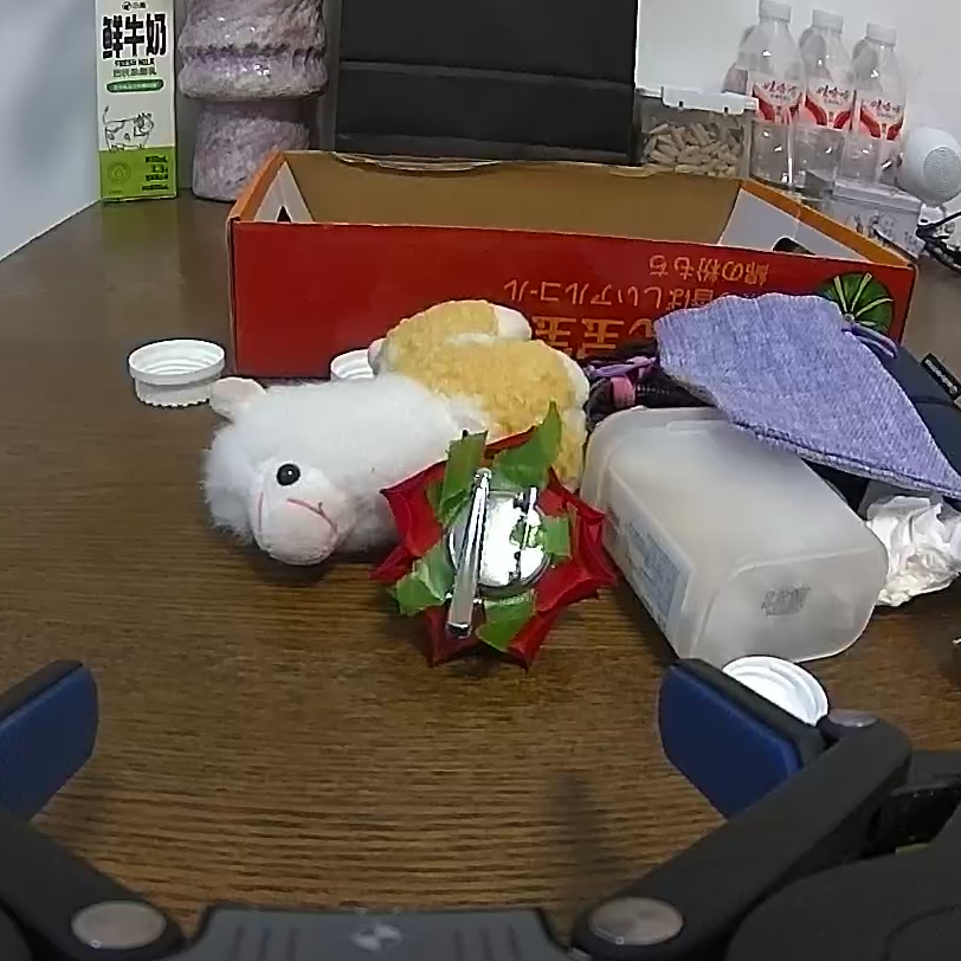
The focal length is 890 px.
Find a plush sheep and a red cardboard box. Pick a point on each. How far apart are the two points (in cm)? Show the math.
Plush sheep: pixel (298, 465), depth ≈ 25.0 cm
Red cardboard box: pixel (343, 246), depth ≈ 36.7 cm
Offset in the image plane ≈ 9.0 cm
Depth offset = 36.7 − 25.0 = 11.7 cm
Straight-line distance = √(offset in the image plane² + depth offset²) = √(9.0² + 11.7²) = 14.8 cm
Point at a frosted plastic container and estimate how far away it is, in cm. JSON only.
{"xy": [745, 556], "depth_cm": 21.2}
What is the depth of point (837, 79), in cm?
75.2
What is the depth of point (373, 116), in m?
0.730
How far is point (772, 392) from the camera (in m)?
0.318
